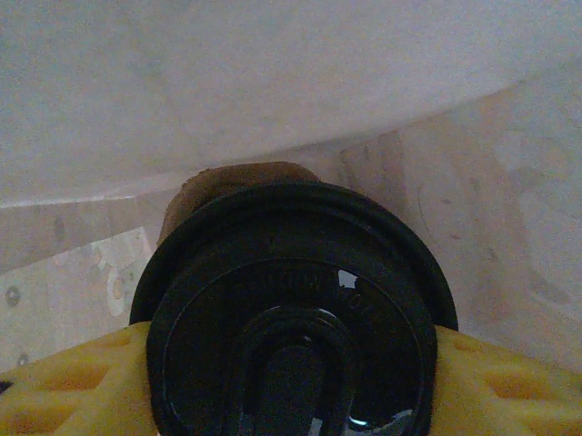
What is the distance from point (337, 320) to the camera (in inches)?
2.88

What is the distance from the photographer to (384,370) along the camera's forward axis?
7.5cm

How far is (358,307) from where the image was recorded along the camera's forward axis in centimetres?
7.3

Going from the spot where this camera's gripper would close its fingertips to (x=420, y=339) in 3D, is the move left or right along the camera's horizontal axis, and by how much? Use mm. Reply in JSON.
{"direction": "right", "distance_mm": 26}

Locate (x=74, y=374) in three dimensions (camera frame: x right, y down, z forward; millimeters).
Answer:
(-43, 31, 71)

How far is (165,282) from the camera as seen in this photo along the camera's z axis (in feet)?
0.28

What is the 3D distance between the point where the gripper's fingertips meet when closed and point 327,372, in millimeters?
22

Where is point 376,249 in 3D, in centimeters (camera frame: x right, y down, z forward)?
(2.0, 0.7, 8.2)

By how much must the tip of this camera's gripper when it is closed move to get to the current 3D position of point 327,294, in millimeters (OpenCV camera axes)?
(7, -18, -21)

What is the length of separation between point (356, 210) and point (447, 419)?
5.1 cm

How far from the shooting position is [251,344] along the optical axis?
7.1 cm

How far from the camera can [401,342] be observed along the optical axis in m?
0.07

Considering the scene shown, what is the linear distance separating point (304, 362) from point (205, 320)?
0.02 meters

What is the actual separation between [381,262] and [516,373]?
34 millimetres

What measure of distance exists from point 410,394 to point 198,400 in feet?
0.15

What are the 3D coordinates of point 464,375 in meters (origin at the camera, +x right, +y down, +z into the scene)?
(0.035, 0.031, 0.071)

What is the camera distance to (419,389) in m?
0.07

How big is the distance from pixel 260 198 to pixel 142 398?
52 mm

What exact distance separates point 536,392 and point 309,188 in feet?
0.20

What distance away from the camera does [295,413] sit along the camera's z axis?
2.89 inches

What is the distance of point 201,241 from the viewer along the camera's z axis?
8.1 cm
